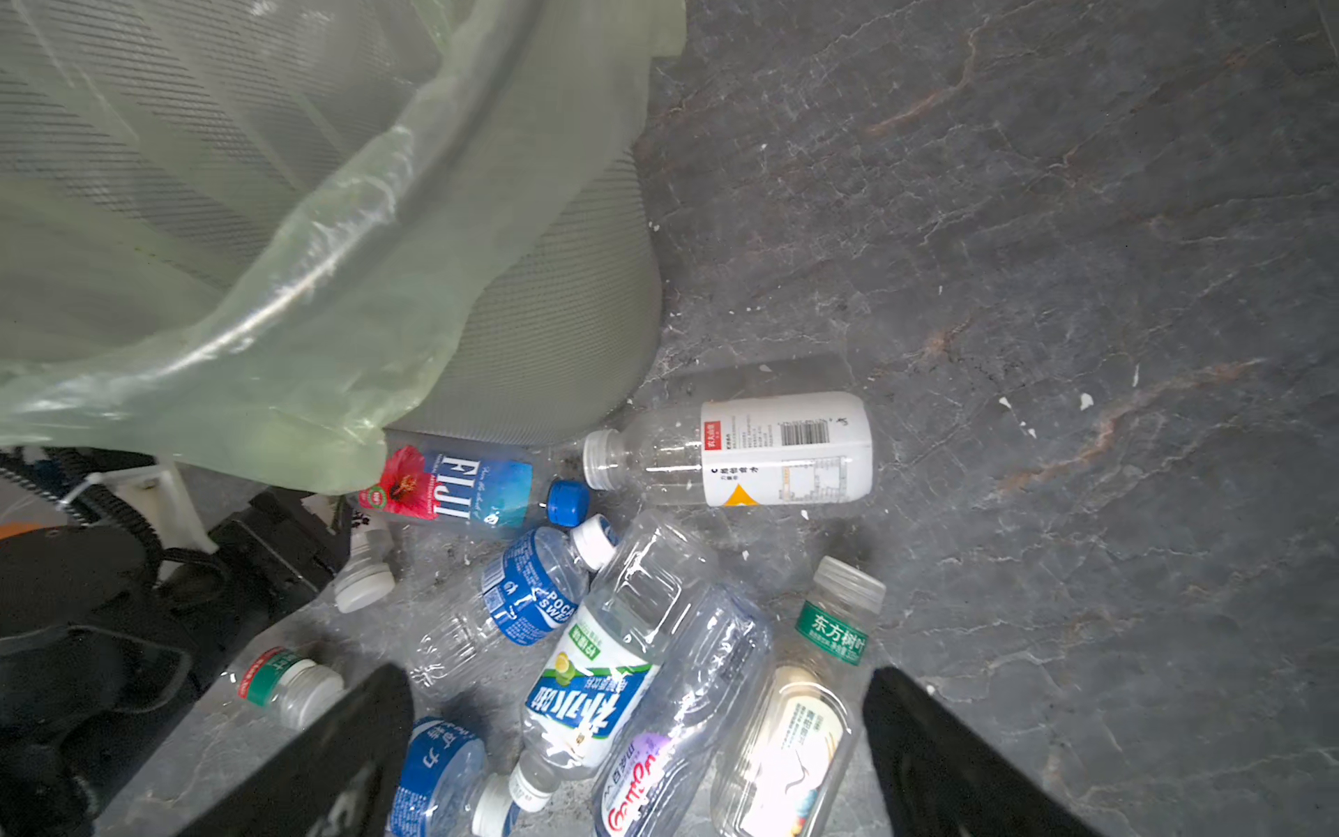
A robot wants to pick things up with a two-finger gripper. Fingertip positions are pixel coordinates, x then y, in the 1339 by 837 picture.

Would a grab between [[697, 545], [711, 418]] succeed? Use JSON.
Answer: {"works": false, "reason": "finger_hits_object"}

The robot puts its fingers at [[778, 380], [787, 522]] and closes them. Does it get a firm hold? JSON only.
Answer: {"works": true}

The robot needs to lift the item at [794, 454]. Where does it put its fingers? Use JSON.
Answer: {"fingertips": [[738, 523], [748, 386]]}

